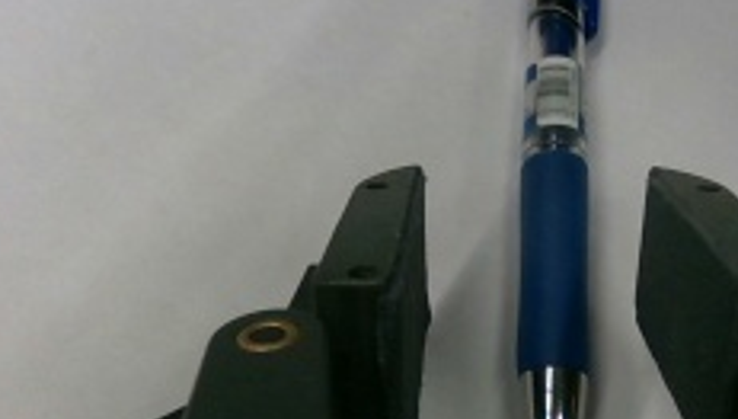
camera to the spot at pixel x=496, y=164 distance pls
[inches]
5.0 in
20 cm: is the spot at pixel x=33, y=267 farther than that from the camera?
no
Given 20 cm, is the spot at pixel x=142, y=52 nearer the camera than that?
yes
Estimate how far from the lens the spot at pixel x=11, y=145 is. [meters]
0.138 m
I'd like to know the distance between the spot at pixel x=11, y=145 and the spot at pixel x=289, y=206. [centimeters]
5.3 cm
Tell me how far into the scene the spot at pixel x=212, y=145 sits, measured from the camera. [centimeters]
13.5 cm
